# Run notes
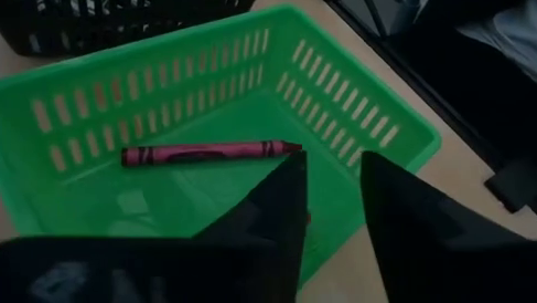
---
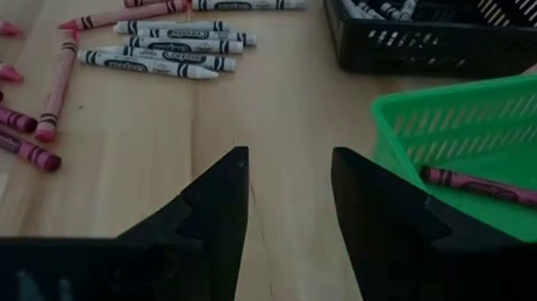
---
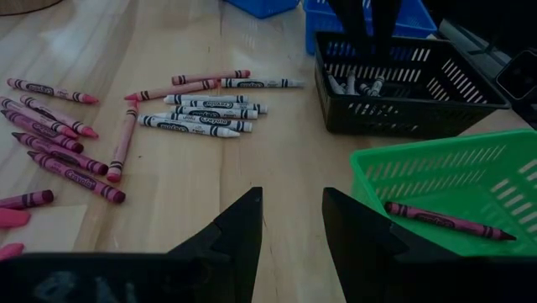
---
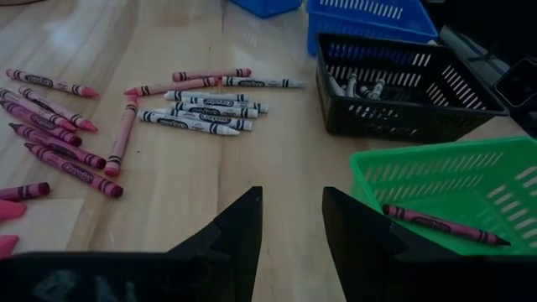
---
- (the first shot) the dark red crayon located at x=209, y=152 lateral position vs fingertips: 59 millimeters left.
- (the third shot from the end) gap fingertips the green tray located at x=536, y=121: 177 millimeters.
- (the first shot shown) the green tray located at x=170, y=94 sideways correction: 76 millimeters left.
